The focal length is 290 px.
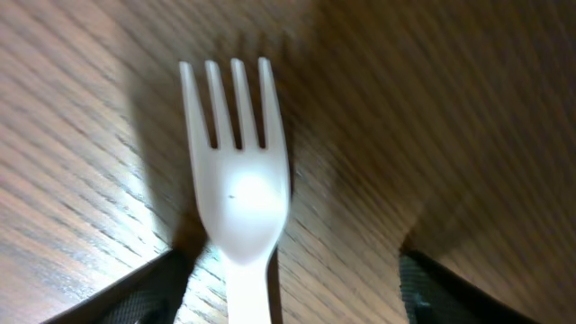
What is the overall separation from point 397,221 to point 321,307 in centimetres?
4.3

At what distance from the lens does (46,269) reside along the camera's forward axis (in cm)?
9.6

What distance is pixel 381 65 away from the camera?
2.85 inches

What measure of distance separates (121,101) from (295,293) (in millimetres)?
82

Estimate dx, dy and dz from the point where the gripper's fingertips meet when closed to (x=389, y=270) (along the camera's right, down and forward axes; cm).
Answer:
(3.5, 0.3, 0.4)

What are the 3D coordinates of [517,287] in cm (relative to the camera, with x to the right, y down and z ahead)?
(8.2, 4.5, 10.5)

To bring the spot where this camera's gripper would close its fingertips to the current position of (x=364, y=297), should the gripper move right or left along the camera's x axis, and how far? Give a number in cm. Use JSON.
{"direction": "right", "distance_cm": 2.8}

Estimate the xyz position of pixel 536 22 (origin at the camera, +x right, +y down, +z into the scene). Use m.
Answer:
(0.059, -0.034, 0.070)

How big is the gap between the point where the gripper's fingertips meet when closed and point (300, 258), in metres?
0.005

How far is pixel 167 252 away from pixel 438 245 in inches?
3.41

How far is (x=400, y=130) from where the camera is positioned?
0.079 meters

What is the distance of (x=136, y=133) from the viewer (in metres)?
0.078

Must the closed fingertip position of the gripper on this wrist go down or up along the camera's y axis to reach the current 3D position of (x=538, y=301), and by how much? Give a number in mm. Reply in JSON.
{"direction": "down", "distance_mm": 18}

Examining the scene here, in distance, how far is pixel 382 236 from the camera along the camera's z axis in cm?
9.4

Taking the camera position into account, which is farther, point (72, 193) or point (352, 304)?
point (352, 304)

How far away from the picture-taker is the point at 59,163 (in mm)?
81

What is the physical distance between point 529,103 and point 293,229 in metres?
0.074

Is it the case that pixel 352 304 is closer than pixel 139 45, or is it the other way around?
pixel 139 45

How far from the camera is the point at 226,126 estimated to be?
0.076 m

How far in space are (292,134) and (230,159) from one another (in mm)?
18

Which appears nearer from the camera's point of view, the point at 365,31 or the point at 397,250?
the point at 365,31

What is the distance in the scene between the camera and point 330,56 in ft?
0.234

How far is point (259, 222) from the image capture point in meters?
0.087

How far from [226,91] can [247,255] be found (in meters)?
0.050

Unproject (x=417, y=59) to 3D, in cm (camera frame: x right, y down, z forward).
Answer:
(3.2, -2.6, 7.2)
